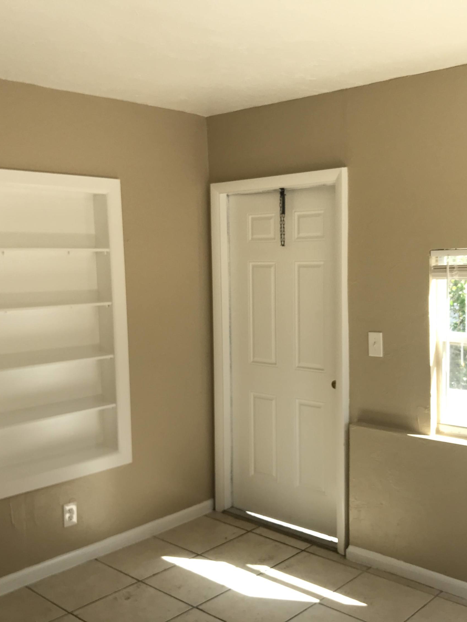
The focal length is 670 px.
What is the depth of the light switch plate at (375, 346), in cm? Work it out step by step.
Opposite edges: (375, 331), (375, 357)
Real span ≈ 13.1 cm
Span in the image = 357 − 331 = 26 px
Depth = focal length × real span ÷ span in the image = 670 × 13.1 ÷ 26 = 337.6 cm
